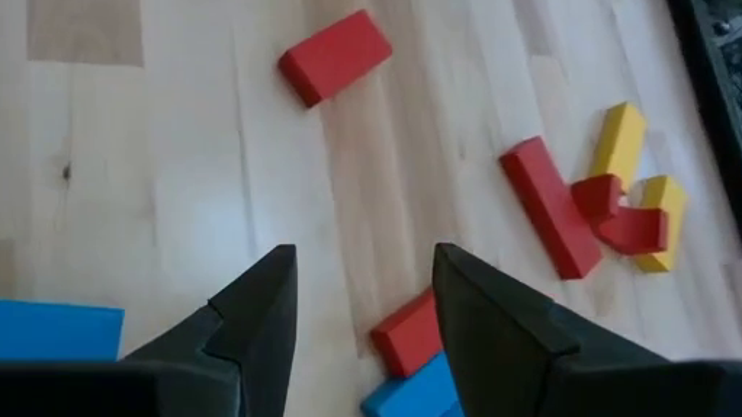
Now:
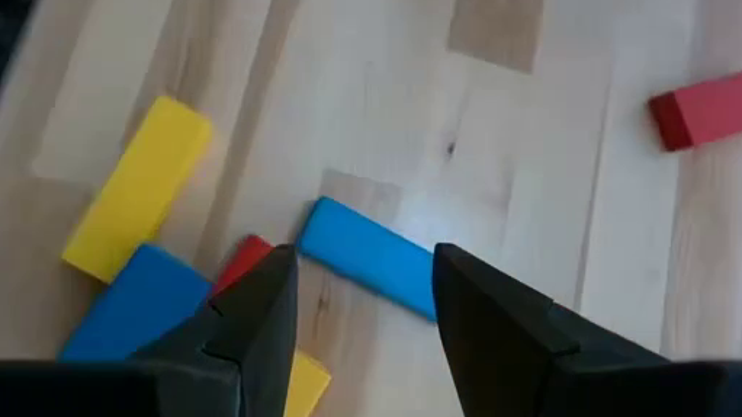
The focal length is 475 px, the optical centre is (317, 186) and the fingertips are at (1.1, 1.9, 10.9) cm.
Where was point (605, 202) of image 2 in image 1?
[260, 176]
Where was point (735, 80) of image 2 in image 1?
[340, 28]
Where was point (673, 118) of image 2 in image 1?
[299, 76]
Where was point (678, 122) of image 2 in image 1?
[305, 80]
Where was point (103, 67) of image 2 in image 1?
out of view
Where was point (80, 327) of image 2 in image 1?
out of view
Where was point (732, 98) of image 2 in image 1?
[344, 45]
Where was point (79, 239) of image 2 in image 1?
out of view
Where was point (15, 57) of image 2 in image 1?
out of view
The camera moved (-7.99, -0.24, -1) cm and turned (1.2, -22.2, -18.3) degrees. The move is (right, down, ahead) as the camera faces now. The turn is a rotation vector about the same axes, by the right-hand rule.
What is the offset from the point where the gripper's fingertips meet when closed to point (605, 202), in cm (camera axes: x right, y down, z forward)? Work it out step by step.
Match in image 1: (260, 176)
Lens distortion: small
Corrected for the turn = (260, 176) rotated by (-1.2, 22.2, 18.3) degrees = (449, 198)
Parallax in x = 449 - 605 = -156 px
Pixels from centre = 449 - 317 = 132 px
Depth = (focal length * move right - pixels from centre * move ahead) / parallax = (475 * (-7.99) - 132 * (-1)) / (-156) = (-3795.25 - (-132)) / (-156) = -3663.25 / (-156) = 23.5 cm
Right of the camera ~ 14.4 cm
Down from the camera ~ 0.8 cm
From the fingertips = (right, down, depth) - fingertips = (14.4, 0.8, 23.5) - (1.1, 1.9, 10.9) = (13.3, -1.1, 12.6) cm
Between the fingers? no
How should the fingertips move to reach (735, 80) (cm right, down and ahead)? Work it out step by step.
Match in image 1: (340, 28)
Lens distortion: small
Corrected for the turn = (340, 28) rotated by (-1.2, 22.2, 18.3) degrees = (590, 69)
Parallax in x = 590 - 735 = -145 px
Pixels from centre = 590 - 317 = 273 px
Depth = (focal length * move right - pixels from centre * move ahead) / parallax = (475 * (-7.99) - 273 * (-1)) / (-145) = (-3795.25 - (-273)) / (-145) = -3522.25 / (-145) = 24.3 cm
Right of the camera ~ 21.7 cm
Down from the camera ~ -5.5 cm
From the fingertips = (right, down, depth) - fingertips = (21.7, -5.5, 24.3) - (1.1, 1.9, 10.9) = (20.6, -7.4, 13.4) cm
Between the fingers? no
